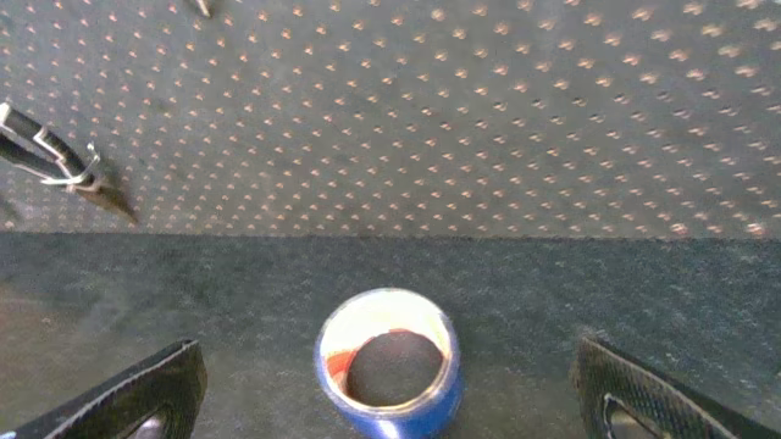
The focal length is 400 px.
Tell me if the pegboard @ (472, 117) is on the left or right side of the fingertips as seen in the image.
right
In screen terms, is the blue tape roll @ (386, 310) up or down from the pegboard @ (472, 117)?
down
